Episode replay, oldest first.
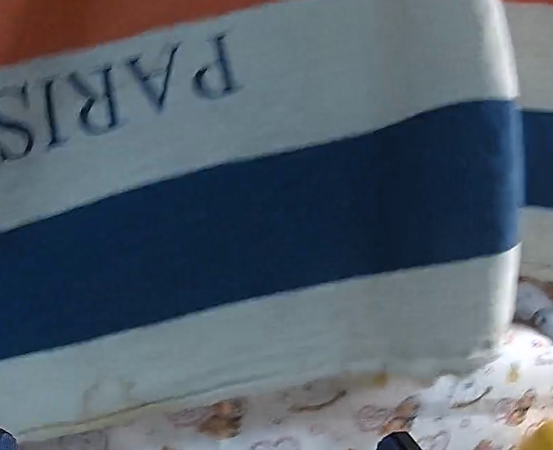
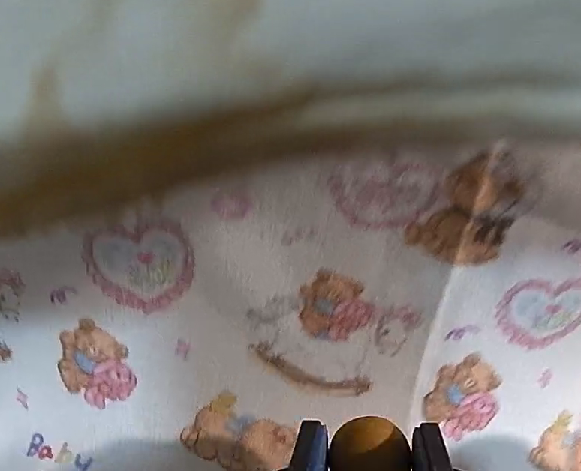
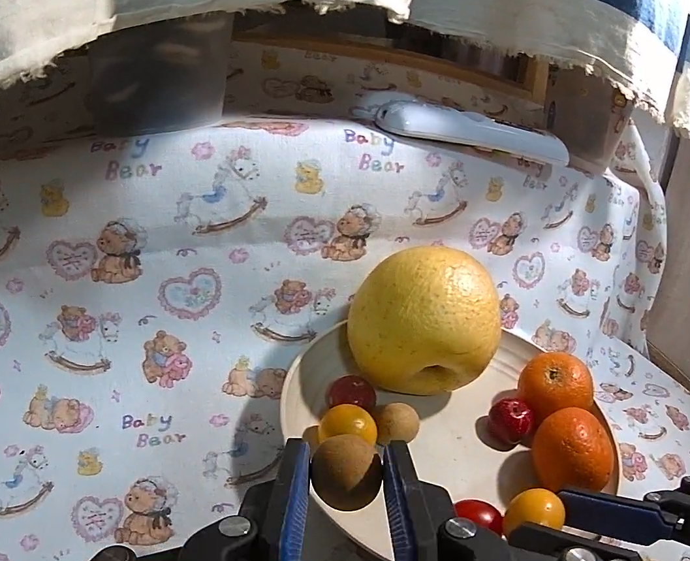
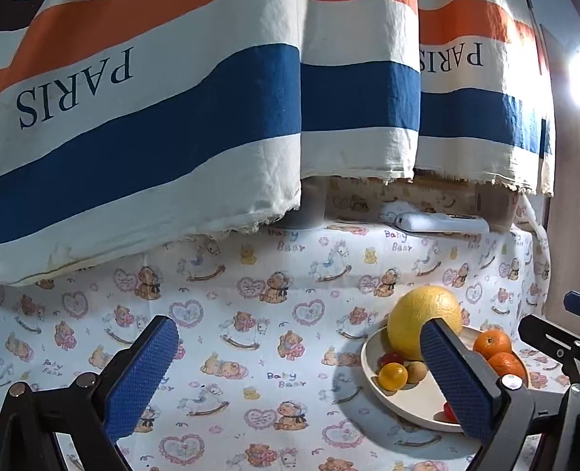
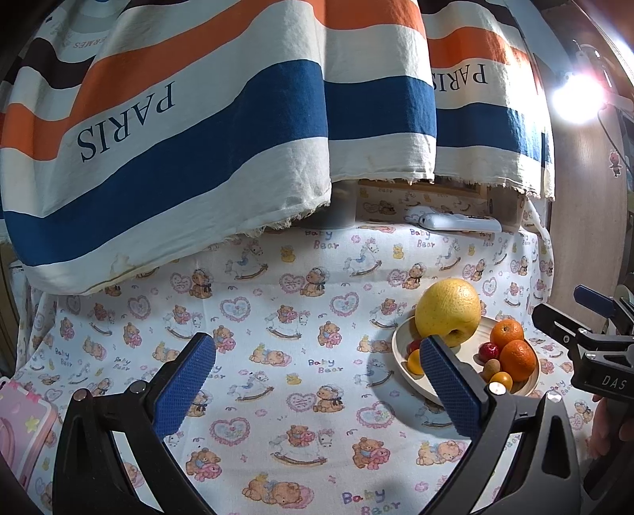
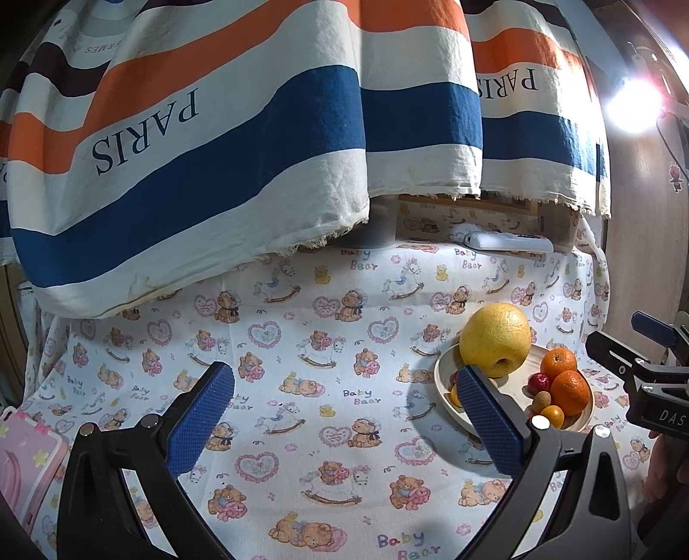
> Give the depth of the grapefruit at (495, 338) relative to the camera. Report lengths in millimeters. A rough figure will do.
237 millimetres
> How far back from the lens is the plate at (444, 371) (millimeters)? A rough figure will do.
274 millimetres
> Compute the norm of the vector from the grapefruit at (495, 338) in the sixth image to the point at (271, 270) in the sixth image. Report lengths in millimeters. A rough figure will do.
241 millimetres
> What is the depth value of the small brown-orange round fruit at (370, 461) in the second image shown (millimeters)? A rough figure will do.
107 millimetres
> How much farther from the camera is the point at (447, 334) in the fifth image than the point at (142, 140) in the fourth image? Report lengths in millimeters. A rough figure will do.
59 millimetres
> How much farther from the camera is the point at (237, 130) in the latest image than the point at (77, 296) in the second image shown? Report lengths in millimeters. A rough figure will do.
30 millimetres
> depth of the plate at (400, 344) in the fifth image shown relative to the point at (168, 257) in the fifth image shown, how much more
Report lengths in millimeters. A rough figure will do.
90 millimetres
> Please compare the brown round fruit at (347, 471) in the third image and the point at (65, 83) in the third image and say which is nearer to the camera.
the brown round fruit at (347, 471) in the third image
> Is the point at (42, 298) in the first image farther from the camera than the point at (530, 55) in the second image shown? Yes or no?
yes
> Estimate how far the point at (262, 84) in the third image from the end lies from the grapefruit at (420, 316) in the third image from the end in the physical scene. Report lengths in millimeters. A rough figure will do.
255 millimetres
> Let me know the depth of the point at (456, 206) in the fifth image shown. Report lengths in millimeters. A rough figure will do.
423 millimetres
